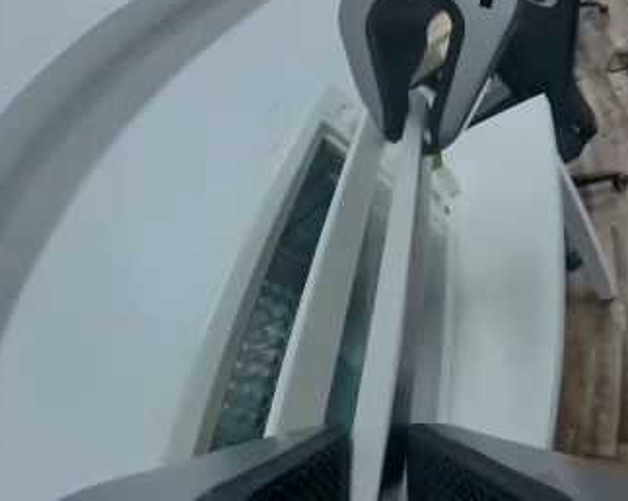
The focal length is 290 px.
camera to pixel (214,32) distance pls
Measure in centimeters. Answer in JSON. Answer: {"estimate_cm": 81.9}
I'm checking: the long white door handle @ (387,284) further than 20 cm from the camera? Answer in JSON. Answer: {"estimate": false}
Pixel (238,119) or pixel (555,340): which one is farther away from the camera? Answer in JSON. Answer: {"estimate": "pixel (238,119)"}
